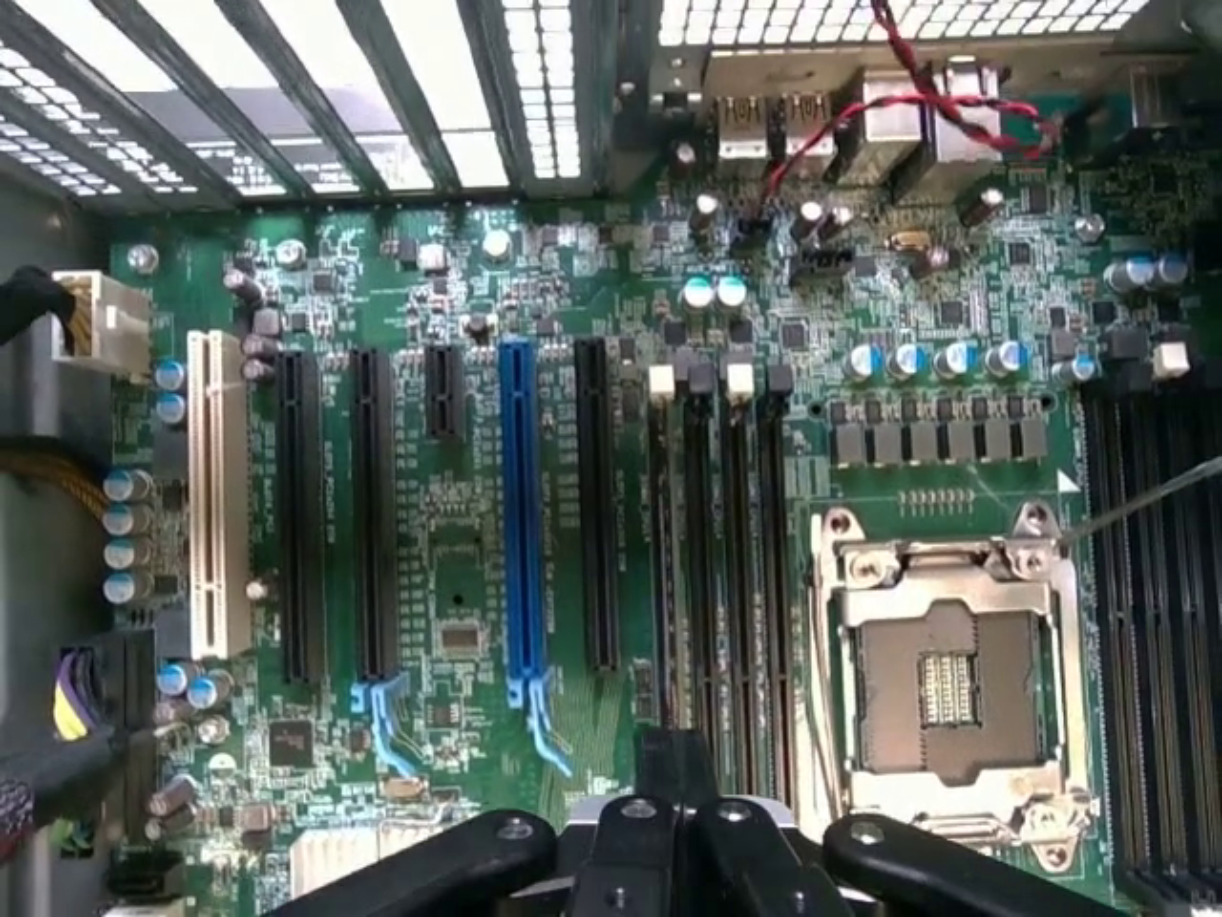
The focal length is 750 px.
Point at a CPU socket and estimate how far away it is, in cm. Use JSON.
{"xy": [948, 698], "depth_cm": 20.6}
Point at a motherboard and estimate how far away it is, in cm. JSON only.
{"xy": [524, 482], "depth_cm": 20.3}
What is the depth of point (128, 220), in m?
0.211
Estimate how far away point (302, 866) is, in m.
0.196
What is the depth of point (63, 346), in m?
0.185
